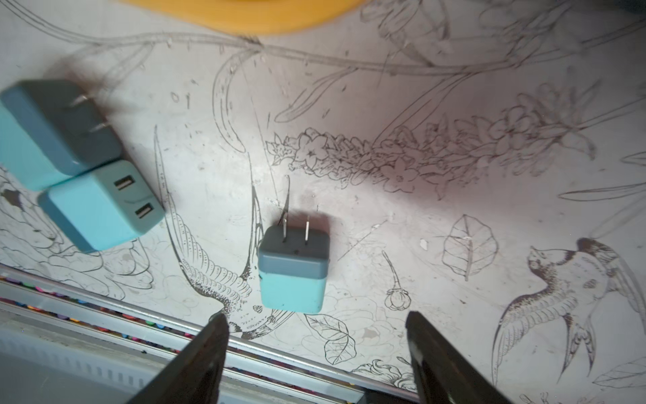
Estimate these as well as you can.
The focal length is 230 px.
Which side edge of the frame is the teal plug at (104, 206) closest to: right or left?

left

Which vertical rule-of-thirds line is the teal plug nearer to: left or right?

left

